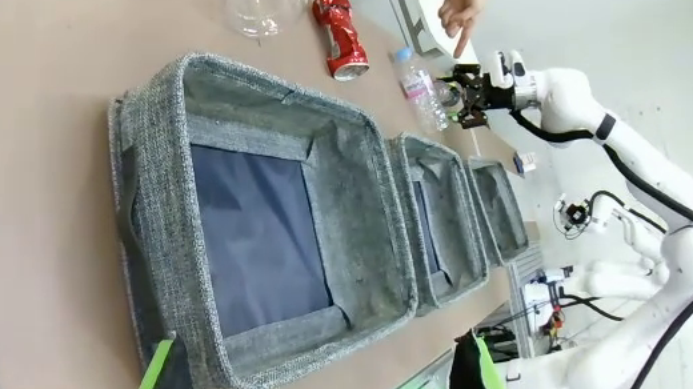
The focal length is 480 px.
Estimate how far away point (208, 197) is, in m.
0.397
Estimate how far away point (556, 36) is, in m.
3.500
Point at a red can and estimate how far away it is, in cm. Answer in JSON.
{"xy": [333, 13], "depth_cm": 63.3}
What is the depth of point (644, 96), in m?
3.037
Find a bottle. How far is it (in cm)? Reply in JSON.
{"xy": [416, 81], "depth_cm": 85.5}
